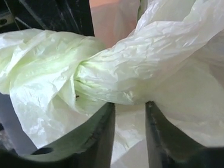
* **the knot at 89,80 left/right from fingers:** 2.2 cm left
